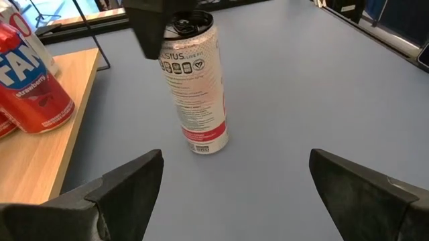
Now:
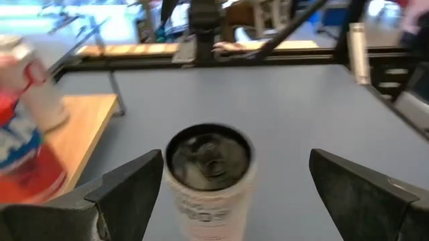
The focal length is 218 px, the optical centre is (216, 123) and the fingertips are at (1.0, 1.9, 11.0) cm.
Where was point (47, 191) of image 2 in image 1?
[62, 113]
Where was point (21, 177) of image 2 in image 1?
[37, 97]
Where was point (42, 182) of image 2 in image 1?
[55, 105]
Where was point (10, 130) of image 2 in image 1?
[19, 54]
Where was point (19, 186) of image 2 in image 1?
[36, 105]
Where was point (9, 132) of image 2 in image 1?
[18, 55]
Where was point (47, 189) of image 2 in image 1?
[62, 111]
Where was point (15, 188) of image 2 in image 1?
[33, 107]
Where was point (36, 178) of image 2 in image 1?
[51, 100]
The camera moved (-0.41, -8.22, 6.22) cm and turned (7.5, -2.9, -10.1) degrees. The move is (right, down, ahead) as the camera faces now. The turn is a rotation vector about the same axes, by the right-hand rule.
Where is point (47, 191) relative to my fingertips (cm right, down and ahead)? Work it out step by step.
Same point in image 1: (62, 113)
Lens distortion: small
Corrected for the turn = (62, 113) rotated by (-7.5, 2.9, 10.1) degrees = (80, 116)
Disparity in y = 116 − 191 = -75 px
Pixels from centre = 116 − 123 = -7 px
Depth = (focal length × move down − pixels from centre × move ahead) / disparity = (218 × (-8.22) − (-7) × 6.22) / (-75) = (-1791.96 − (-43.54)) / (-75) = -1748.42 / (-75) = 23.3 cm
Right of the camera ≈ -18.3 cm
Down from the camera ≈ 7.4 cm
Offset = (right, down, depth) − fingertips = (-18.3, 7.4, 23.3) − (1.0, 1.9, 11.0) = (-19.3, 5.5, 12.3) cm
Between the fingers? no
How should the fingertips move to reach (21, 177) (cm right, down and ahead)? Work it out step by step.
Same point in image 1: (37, 97)
Lens distortion: small
Corrected for the turn = (37, 97) rotated by (-7.5, 2.9, 10.1) degrees = (62, 98)
Disparity in y = 98 − 177 = -79 px
Pixels from centre = 98 − 123 = -25 px
Depth = (focal length × move down − pixels from centre × move ahead) / disparity = (218 × (-8.22) − (-25) × 6.22) / (-79) = (-1791.96 − (-155.5)) / (-79) = -1636.46 / (-79) = 20.7 cm
Right of the camera ≈ -18.8 cm
Down from the camera ≈ 5.1 cm
Offset = (right, down, depth) − fingertips = (-18.8, 5.1, 20.7) − (1.0, 1.9, 11.0) = (-19.8, 3.2, 9.7) cm
Between the fingers? no
